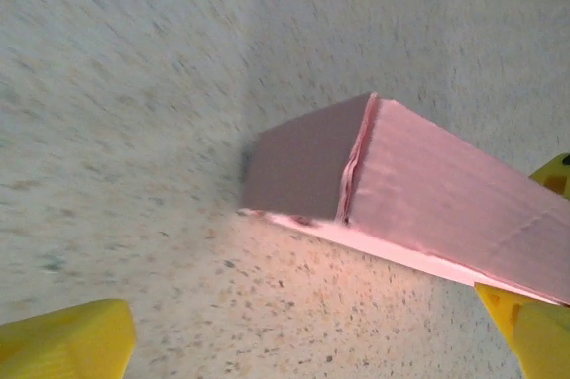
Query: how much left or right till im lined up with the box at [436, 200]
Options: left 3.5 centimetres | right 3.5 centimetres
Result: right 3.5 centimetres
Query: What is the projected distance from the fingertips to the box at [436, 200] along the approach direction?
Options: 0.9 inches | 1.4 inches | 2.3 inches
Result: 1.4 inches
